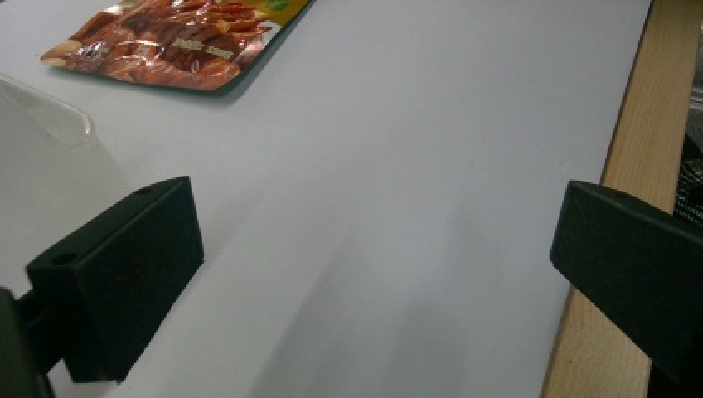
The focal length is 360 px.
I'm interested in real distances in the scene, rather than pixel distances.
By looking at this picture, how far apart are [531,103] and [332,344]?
0.15 metres

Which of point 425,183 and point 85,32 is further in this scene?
point 85,32

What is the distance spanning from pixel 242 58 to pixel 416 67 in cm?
10.7

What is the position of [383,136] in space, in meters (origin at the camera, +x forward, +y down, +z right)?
(0.183, -0.032, 0.016)

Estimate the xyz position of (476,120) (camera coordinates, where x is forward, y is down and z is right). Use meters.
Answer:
(0.183, -0.040, 0.064)

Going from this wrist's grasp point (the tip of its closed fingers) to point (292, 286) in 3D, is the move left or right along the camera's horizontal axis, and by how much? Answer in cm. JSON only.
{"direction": "left", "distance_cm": 3.3}

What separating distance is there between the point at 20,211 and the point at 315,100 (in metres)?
0.15

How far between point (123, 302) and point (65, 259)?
0.039ft

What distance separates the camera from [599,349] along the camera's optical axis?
0.378 ft

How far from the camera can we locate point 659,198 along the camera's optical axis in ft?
0.48

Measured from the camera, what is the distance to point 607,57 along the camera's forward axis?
20.2 cm

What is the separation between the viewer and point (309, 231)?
15.5 centimetres

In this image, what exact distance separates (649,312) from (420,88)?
0.16m

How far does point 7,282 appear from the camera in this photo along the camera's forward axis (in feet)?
0.51

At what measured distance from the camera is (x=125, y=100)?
0.738 feet

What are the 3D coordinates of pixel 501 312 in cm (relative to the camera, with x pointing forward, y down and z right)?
(12.7, 4.0, 5.3)

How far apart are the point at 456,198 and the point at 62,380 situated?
154 mm

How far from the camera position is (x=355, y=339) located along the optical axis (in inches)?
4.99

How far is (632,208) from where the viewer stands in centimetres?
7.2

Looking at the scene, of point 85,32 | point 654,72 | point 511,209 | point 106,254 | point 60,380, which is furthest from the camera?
point 85,32

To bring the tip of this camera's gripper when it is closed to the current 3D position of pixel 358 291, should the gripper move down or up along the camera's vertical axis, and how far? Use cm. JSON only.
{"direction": "down", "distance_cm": 3.3}

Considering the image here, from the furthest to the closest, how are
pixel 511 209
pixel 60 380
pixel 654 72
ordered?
pixel 654 72, pixel 511 209, pixel 60 380

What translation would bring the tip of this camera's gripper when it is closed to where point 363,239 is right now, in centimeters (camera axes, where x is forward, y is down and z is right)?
(3.8, 1.5, -0.5)

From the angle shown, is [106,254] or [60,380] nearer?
[106,254]

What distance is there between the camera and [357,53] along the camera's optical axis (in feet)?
0.75

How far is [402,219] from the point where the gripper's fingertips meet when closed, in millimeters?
44

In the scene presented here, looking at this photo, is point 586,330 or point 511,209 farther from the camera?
point 511,209
